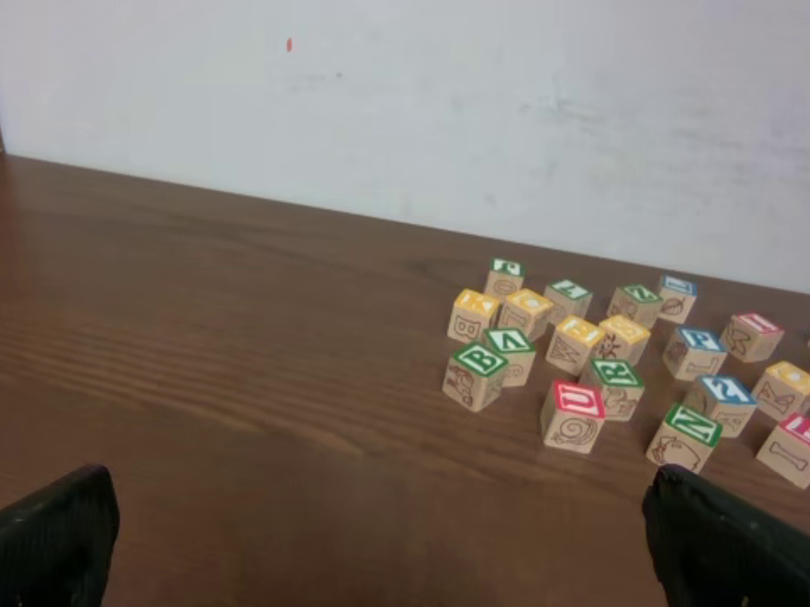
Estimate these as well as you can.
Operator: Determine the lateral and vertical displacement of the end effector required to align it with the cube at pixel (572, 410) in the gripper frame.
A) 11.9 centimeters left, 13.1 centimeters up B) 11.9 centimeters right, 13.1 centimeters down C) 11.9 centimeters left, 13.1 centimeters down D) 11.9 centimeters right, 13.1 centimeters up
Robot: B
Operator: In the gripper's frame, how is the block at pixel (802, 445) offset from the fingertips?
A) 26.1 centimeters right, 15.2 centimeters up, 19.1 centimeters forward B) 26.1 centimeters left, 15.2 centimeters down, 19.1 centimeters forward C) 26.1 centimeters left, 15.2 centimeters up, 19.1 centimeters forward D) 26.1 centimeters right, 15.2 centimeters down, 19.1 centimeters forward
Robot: D
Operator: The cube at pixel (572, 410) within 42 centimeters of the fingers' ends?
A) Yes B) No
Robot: A
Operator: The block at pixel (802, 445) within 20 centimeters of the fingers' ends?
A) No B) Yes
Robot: A
